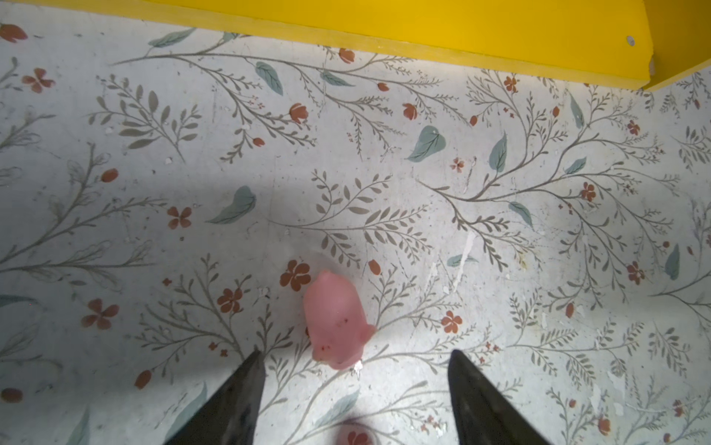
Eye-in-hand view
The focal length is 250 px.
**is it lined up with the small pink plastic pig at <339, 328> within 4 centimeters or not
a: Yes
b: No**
a: Yes

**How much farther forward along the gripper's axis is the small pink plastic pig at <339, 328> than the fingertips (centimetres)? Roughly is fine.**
3 centimeters

